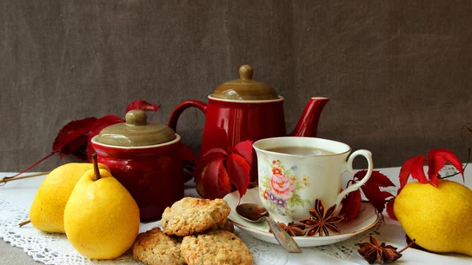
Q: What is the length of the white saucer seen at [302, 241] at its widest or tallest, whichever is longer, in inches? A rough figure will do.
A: 6 inches
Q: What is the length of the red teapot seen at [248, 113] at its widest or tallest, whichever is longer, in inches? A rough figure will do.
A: 7 inches
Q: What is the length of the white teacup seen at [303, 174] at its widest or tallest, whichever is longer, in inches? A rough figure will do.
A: 5 inches
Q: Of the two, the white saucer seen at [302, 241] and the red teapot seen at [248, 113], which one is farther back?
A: the red teapot
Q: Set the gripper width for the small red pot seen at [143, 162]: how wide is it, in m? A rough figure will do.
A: 0.10 metres
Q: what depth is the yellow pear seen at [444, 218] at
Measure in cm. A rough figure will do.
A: 65 centimetres
